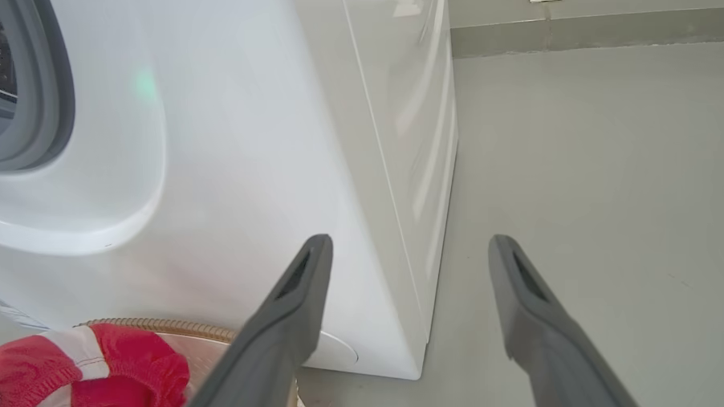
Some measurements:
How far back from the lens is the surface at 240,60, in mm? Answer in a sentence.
It's 177mm away.
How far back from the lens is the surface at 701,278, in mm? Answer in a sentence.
It's 439mm away.
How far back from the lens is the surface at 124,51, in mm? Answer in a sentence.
It's 213mm away.
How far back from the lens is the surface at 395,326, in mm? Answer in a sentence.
It's 327mm away.
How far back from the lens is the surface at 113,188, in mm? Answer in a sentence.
It's 306mm away.
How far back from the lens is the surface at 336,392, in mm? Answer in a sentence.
It's 452mm away.
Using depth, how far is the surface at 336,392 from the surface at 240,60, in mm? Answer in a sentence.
That's roughly 393mm.
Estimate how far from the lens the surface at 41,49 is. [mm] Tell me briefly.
Maybe 229mm.
